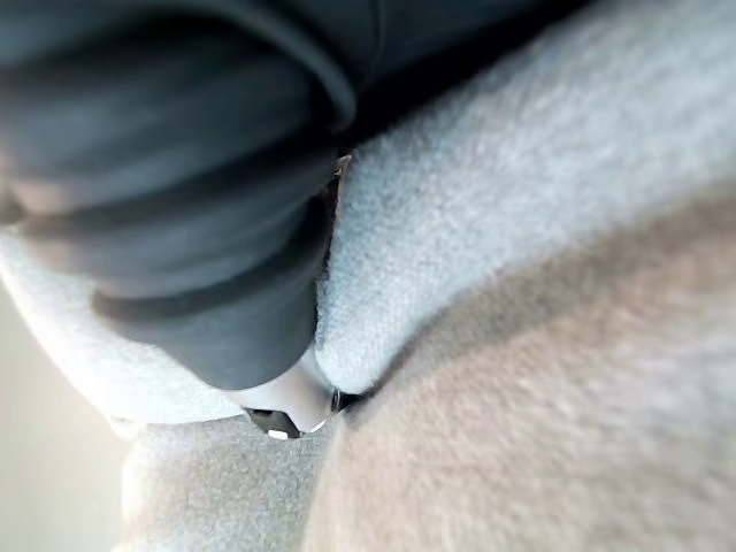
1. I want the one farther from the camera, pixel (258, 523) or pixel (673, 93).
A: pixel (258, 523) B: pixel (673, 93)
A: pixel (258, 523)
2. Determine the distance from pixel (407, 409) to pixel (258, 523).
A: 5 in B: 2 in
B: 2 in
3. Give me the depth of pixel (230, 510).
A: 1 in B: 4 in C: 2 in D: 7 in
B: 4 in
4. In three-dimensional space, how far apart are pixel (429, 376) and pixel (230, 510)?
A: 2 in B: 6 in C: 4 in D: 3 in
D: 3 in
